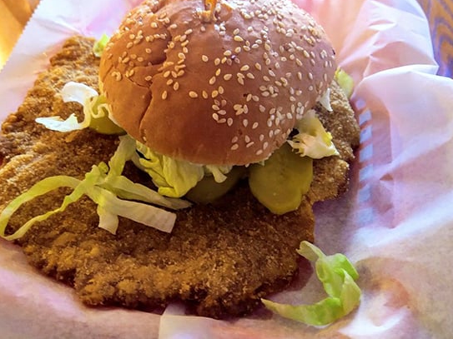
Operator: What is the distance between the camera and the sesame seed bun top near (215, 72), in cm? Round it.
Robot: 37 centimetres
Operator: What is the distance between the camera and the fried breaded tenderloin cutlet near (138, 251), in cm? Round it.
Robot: 38 centimetres
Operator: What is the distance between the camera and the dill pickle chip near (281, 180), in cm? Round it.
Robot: 39 centimetres
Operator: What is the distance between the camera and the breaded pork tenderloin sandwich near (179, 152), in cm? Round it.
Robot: 37 centimetres
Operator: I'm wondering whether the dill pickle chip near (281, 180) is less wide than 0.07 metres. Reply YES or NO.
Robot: YES
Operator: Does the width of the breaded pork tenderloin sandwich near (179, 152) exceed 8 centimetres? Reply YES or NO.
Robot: YES
